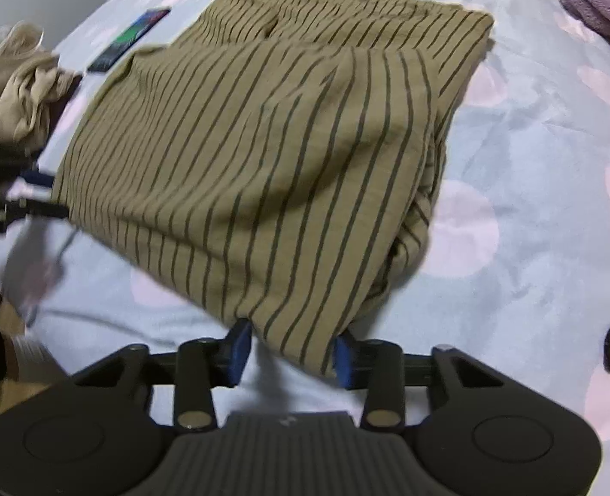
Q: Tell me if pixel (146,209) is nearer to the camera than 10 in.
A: Yes.
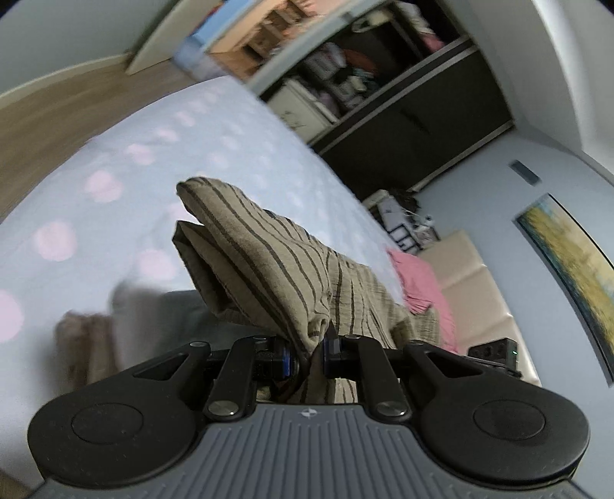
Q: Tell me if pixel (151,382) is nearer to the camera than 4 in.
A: Yes.
